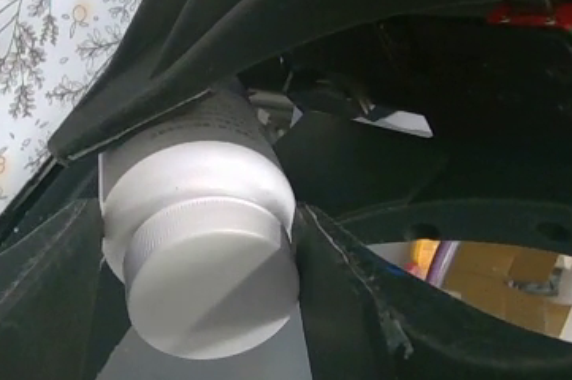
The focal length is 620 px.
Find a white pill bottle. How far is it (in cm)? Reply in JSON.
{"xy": [198, 200], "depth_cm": 13.5}
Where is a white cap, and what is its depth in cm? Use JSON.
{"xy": [211, 274], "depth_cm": 13.2}
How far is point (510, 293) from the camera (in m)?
1.920
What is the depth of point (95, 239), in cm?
14.0
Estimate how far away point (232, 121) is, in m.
0.160
